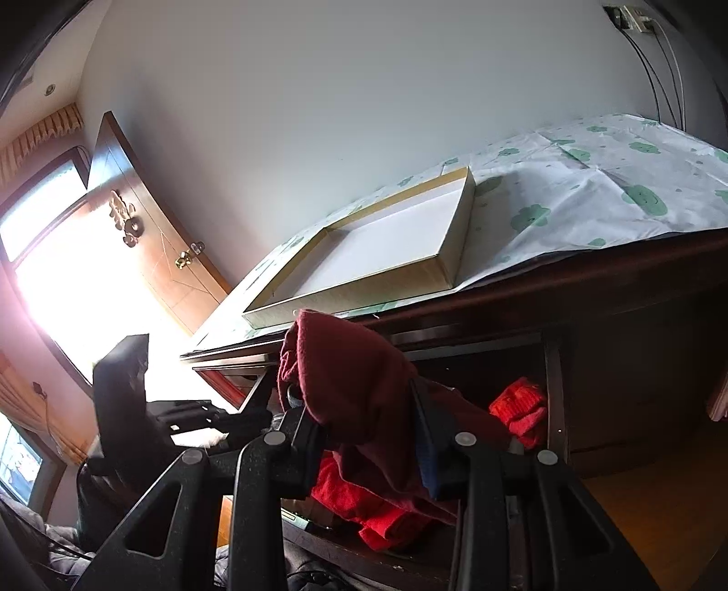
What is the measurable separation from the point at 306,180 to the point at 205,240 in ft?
2.159

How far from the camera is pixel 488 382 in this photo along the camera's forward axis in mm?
298

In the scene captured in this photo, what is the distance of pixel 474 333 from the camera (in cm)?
21.3

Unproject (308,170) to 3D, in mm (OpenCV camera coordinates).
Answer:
(-183, -442, 775)

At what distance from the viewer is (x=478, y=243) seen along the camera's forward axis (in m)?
0.233

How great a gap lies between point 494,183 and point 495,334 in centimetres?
24.5

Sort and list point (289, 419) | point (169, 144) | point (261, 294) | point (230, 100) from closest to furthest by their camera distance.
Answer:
point (289, 419) → point (261, 294) → point (230, 100) → point (169, 144)

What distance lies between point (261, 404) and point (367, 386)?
1.210ft

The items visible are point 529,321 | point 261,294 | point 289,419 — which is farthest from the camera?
point 261,294

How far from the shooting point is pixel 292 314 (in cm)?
31.4

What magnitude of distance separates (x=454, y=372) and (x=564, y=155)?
0.353 meters

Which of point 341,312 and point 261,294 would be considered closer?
point 341,312

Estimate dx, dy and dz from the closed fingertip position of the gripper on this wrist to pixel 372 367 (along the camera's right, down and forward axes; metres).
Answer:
(0.001, -0.016, -0.022)

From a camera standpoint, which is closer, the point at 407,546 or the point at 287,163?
the point at 407,546

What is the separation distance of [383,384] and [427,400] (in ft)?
0.059

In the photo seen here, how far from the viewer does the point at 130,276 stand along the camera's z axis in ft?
4.176

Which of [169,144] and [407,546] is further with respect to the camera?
[169,144]

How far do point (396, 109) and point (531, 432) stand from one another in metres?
0.729

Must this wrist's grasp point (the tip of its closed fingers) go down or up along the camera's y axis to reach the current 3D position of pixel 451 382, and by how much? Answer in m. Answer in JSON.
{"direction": "down", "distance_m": 0.050}

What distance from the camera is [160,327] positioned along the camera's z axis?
147.4 cm

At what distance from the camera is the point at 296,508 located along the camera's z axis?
23.6cm

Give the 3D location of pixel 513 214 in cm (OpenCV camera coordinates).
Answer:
(14.4, -9.8, 23.9)

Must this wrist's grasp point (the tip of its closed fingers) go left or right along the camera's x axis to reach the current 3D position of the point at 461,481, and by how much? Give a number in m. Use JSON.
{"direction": "right", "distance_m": 0.024}

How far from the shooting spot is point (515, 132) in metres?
0.501

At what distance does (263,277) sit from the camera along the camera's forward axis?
26.14 inches

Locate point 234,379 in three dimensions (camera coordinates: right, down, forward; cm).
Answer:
(-34.7, 17.3, 65.7)

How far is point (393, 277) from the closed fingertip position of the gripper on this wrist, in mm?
112
